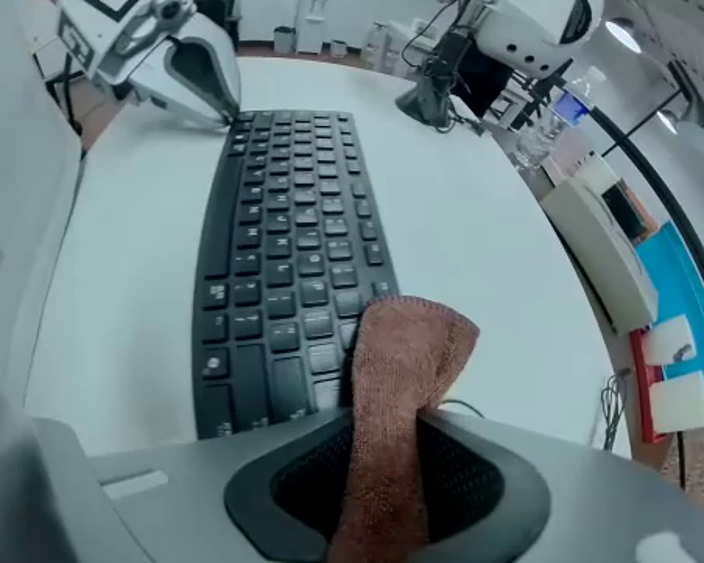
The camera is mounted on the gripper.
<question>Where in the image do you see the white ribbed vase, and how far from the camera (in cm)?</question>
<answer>I can't answer that: there isn't a white ribbed vase in the photo.</answer>
<question>Find the cloth. Give the pixel, then the depth in cm.</question>
<answer>411,353, 11 centimeters</answer>
